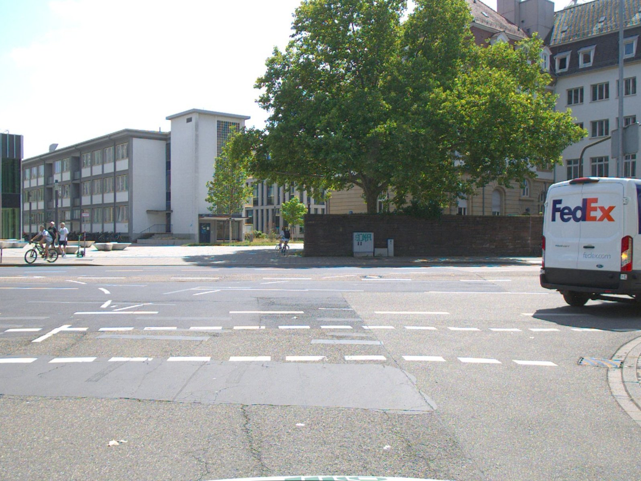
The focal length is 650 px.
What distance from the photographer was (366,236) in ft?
122

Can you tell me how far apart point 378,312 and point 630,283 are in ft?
15.0

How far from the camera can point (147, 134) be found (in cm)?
6821

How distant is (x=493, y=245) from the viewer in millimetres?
38843

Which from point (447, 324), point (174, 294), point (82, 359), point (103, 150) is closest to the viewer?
point (82, 359)

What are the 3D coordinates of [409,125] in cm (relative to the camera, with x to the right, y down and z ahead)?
(442, -547, 3229)

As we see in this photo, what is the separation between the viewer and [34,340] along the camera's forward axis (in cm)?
891

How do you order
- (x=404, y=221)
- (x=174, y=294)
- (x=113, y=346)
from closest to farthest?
(x=113, y=346)
(x=174, y=294)
(x=404, y=221)

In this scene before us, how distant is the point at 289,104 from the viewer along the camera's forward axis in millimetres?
36863

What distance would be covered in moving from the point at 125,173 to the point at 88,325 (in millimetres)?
61293

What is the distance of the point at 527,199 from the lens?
58.9m

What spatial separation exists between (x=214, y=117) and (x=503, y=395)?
63.0 meters

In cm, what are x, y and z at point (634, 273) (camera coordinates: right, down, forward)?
(575, 57, 1201)

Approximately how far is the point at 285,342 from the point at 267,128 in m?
31.9

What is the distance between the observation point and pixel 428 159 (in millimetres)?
32415

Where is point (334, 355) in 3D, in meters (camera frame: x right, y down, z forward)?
(0.17, 1.36, 8.03)

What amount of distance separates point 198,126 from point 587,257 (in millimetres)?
56626

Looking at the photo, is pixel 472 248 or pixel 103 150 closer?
pixel 472 248

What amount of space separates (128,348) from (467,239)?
3229cm

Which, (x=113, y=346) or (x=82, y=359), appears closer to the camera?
(x=82, y=359)

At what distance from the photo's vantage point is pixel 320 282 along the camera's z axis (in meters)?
18.3

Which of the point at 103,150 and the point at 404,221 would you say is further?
the point at 103,150

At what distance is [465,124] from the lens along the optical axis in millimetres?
32908
